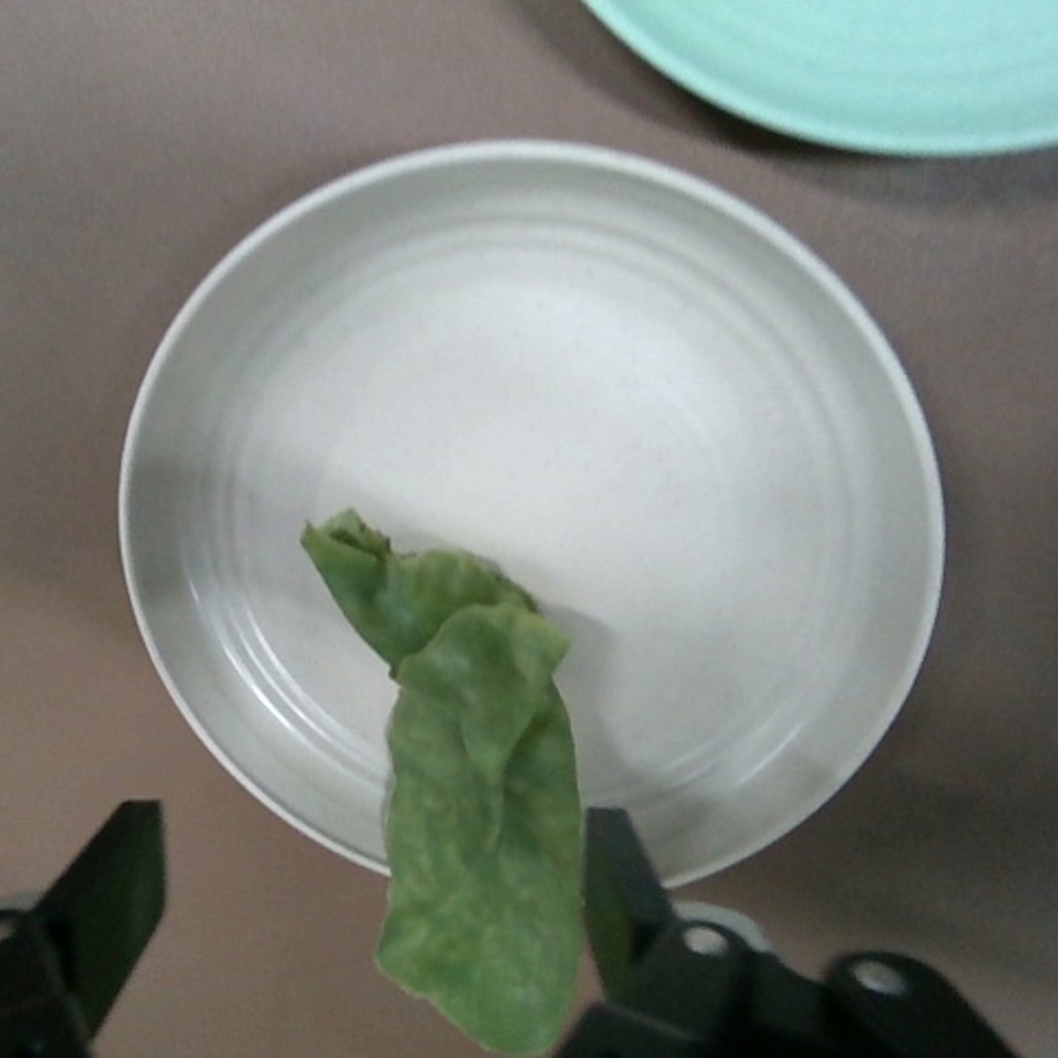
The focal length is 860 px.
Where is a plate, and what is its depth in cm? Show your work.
Location: (598, 397)
Endpoints: (119, 491), (945, 528)
Size in pixels = √((945 − 119)² + (528 − 491)²) = 827 px
Actual size ≈ 19.0 cm
Depth = focal length × actual size ÷ size in pixels = 860 × 19.0 ÷ 827 = 19.8 cm
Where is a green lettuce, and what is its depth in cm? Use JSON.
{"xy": [477, 818], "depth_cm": 21.2}
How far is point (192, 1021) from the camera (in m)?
0.320
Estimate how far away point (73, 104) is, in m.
0.210
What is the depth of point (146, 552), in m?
0.224
